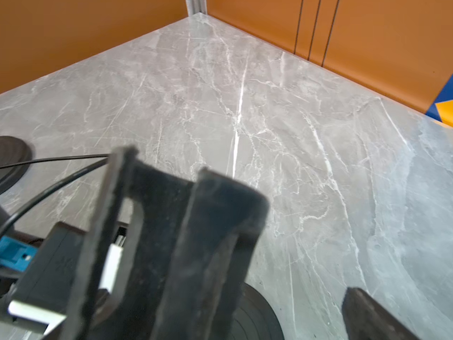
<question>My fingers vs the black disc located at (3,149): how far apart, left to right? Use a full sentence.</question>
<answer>Seen from the wrist camera, the black disc located at (3,149) is offset from the fingertips by 33 cm left.</answer>
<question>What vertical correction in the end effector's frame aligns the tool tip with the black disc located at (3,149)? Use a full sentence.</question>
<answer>The TCP, moving up or down in gripper coordinates to center on the black disc located at (3,149), needs to go 5 cm down.</answer>
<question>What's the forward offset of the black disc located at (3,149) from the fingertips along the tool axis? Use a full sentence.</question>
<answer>The axial distance from the jaws to the black disc located at (3,149) is 26 cm.</answer>
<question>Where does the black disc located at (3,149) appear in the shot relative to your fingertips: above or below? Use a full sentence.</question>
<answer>In the shot, the black disc located at (3,149) is above the fingertips.</answer>
